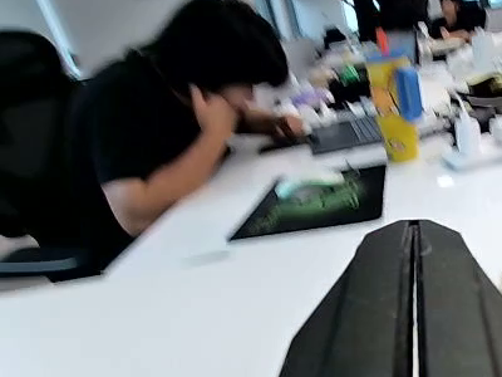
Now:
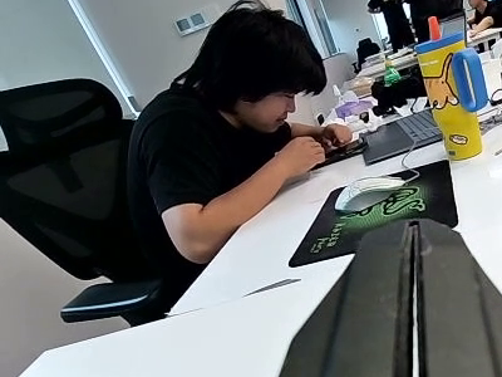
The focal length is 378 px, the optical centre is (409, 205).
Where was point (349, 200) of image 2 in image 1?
[290, 189]
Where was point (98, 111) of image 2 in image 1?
[37, 65]
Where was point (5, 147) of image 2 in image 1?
out of view
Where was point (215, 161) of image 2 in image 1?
[160, 135]
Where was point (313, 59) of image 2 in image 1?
[275, 51]
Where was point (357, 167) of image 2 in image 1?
[302, 156]
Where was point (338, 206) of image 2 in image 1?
[279, 193]
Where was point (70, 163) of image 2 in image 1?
[4, 118]
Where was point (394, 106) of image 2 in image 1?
[347, 101]
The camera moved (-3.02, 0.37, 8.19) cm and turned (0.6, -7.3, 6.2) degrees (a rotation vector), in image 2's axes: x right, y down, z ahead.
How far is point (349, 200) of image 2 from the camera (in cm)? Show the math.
Match in image 1: (290, 189)
Lens distortion: small
Corrected for the turn = (290, 189) rotated by (-0.6, 7.3, -6.2) degrees = (340, 203)
Parallax in x = 340 - 349 = -9 px, too small to triangulate
Depth: about 62.9 cm
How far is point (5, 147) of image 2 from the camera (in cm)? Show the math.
Match in image 1: out of view, so can't triangulate
Depth: about 87.9 cm
